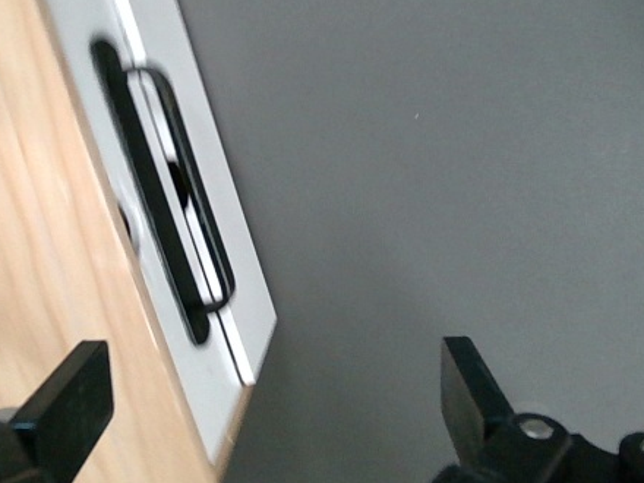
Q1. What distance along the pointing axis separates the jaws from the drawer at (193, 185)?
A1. About 18.6 cm.

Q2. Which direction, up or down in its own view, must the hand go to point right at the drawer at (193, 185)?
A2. It's up.

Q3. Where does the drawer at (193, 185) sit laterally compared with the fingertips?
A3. Roughly 6.3 cm left.

